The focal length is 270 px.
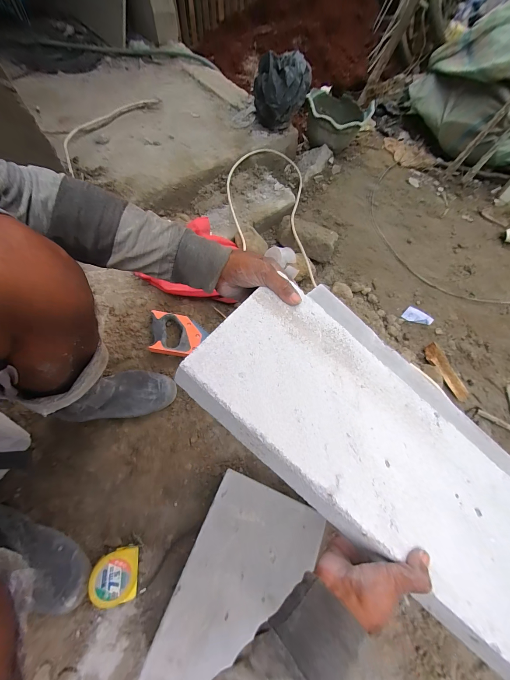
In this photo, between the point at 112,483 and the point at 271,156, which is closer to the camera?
the point at 112,483

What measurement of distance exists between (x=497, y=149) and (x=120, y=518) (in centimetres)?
158.7

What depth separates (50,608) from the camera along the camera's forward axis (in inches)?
16.98

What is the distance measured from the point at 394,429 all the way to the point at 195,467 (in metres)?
0.41

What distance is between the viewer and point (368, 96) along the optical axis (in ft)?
3.96

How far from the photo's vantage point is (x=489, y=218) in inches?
38.95

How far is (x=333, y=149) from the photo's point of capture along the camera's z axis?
1052 mm

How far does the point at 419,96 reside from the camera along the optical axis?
1076mm

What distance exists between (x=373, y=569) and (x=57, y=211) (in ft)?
1.64

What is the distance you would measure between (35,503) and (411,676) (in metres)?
0.72

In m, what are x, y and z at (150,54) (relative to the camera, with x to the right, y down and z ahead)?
(-0.459, -1.257, 1.171)

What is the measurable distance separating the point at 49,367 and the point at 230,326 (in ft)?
0.67

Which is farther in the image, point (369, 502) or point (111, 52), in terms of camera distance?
point (111, 52)

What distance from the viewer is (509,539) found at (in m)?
0.34

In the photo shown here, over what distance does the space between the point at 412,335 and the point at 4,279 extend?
910 millimetres

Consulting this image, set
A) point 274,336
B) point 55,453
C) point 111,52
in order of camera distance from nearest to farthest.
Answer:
point 274,336, point 55,453, point 111,52

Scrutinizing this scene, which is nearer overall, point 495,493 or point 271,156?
point 495,493

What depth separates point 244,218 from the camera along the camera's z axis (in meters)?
0.92

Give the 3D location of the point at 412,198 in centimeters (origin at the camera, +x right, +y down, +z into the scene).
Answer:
(59.3, -53.2, 100.4)

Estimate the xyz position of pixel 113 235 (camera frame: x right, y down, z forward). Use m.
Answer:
(-0.165, -0.122, 0.311)

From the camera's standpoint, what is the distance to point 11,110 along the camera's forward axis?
0.50m

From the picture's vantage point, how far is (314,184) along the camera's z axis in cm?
101.6

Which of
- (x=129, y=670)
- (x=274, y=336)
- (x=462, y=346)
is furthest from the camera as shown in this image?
(x=462, y=346)
